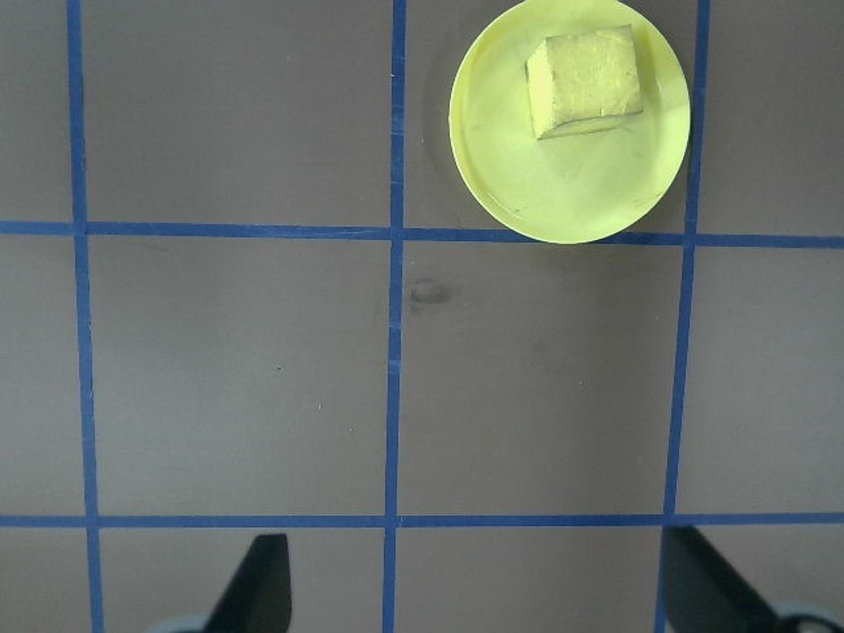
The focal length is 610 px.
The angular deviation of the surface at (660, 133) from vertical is 67 degrees.
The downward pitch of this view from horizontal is 82 degrees.
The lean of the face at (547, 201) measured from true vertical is 85 degrees.
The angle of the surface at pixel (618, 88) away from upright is 88 degrees.
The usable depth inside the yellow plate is 1.4 centimetres.
